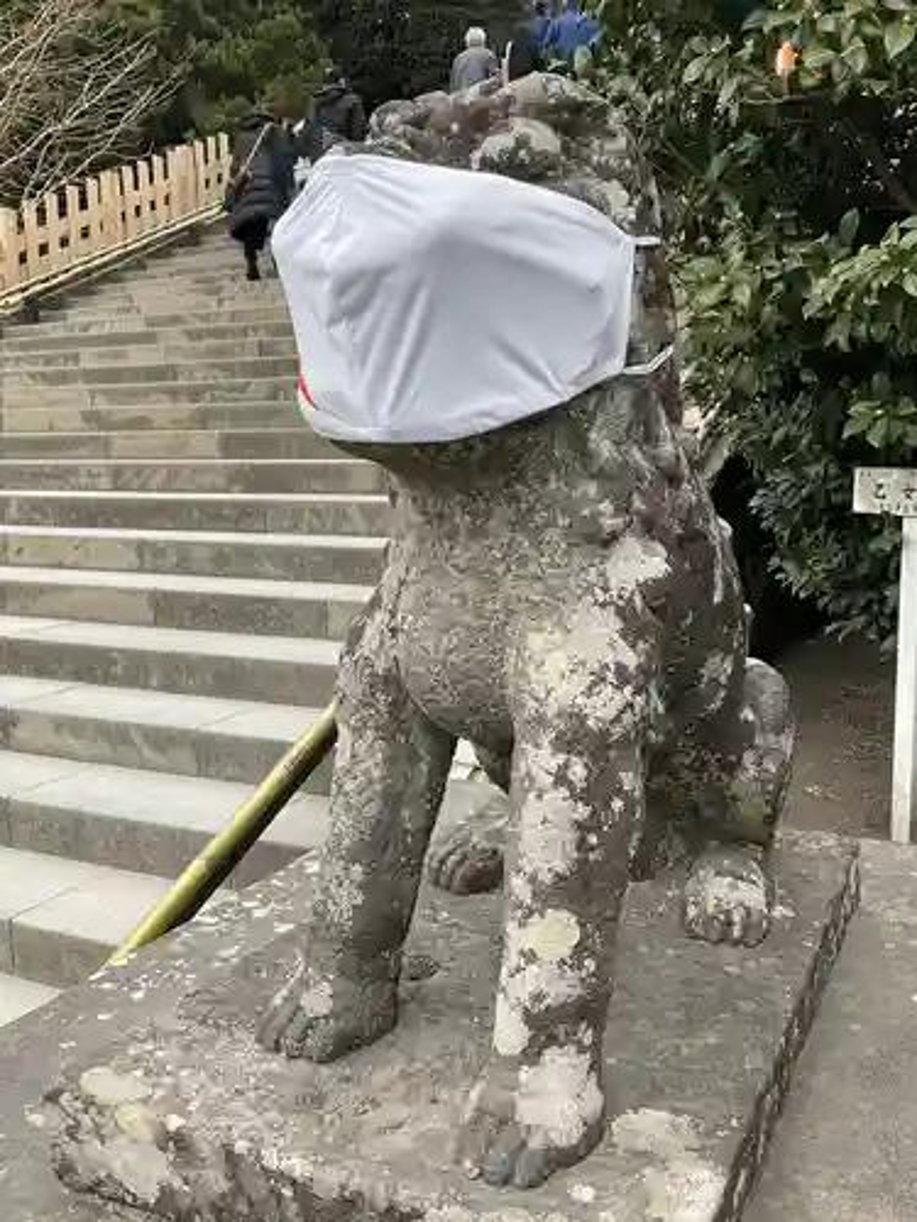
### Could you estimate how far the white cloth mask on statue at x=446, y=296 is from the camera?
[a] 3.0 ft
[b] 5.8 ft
b

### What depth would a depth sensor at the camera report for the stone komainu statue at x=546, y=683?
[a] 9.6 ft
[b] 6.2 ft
b

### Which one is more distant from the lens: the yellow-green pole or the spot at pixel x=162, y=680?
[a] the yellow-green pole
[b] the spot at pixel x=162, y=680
b

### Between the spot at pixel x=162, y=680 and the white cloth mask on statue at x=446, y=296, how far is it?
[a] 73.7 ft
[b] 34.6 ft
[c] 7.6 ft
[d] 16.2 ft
c

